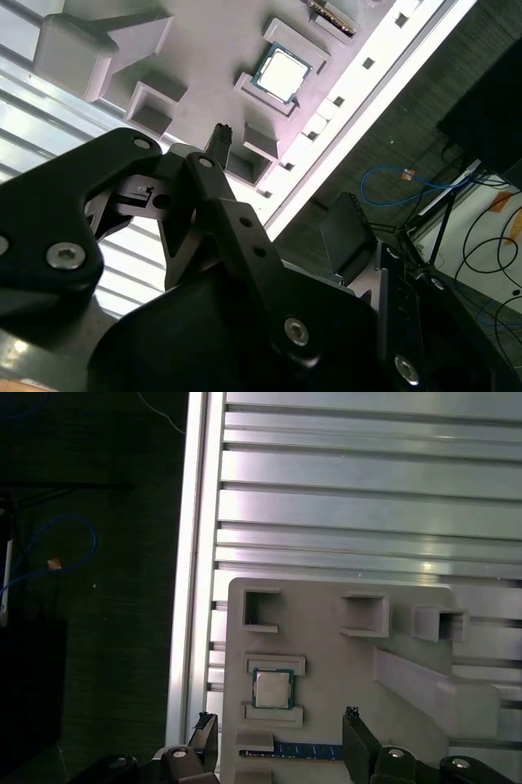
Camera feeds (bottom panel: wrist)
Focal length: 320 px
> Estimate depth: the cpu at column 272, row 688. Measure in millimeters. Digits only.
297
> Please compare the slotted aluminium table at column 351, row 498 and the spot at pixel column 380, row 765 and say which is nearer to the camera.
spot at pixel column 380, row 765
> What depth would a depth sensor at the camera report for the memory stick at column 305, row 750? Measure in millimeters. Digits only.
297
